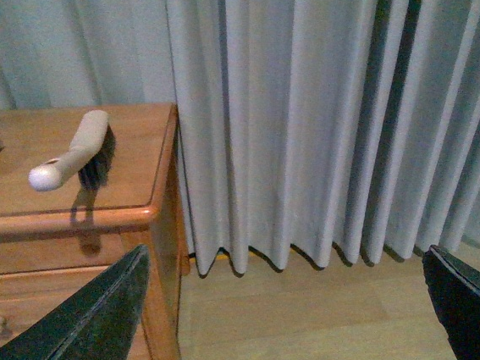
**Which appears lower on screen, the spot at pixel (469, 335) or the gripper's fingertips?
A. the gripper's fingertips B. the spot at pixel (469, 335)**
B

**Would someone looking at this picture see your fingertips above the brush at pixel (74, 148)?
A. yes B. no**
B

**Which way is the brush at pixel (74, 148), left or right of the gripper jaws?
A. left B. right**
A

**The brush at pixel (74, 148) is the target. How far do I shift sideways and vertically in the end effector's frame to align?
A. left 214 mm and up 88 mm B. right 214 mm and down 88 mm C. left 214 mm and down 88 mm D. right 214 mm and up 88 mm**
C

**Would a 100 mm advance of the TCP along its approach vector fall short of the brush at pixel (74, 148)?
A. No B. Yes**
B

